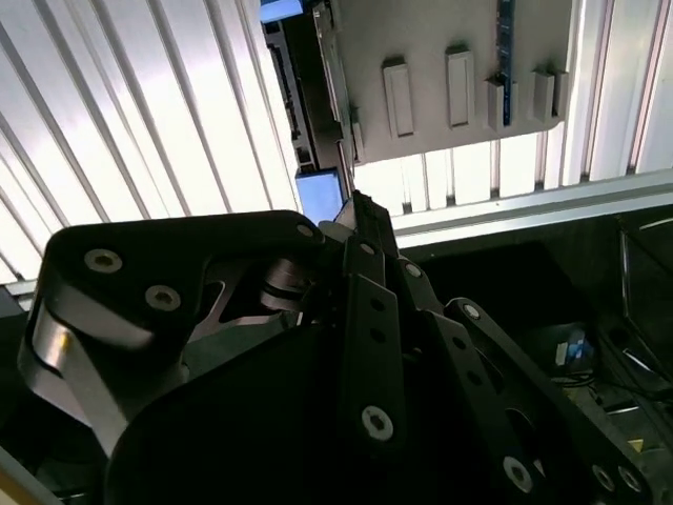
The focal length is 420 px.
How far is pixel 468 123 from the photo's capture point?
322mm

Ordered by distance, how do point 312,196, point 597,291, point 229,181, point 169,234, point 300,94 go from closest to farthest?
1. point 169,234
2. point 300,94
3. point 312,196
4. point 229,181
5. point 597,291

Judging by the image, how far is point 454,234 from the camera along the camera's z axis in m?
0.396

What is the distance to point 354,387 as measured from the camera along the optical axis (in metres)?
0.069

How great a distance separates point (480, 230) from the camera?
39.5 centimetres

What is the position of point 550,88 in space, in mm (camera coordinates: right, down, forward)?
(155, -116, 296)

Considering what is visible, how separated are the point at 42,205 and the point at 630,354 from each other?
59.67 inches

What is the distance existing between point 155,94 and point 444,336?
1.051ft

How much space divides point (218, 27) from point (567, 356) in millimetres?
1110

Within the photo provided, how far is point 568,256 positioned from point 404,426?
148.4 cm

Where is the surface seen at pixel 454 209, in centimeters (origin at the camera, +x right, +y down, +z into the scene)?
(11.0, -3.7, 38.3)

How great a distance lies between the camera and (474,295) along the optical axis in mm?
1200

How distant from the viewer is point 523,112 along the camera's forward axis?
0.325 m

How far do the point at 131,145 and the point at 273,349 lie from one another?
331mm

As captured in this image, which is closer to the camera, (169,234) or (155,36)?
(169,234)

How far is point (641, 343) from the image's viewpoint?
125.7 centimetres

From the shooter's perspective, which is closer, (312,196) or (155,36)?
(312,196)

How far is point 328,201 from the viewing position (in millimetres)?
203

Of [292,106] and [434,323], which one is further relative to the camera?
[292,106]

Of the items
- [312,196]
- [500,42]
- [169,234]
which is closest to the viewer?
[169,234]

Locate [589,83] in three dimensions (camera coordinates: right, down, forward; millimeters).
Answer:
(199, -130, 322)

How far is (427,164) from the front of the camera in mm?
359

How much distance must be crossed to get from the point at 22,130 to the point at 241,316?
1.149 feet
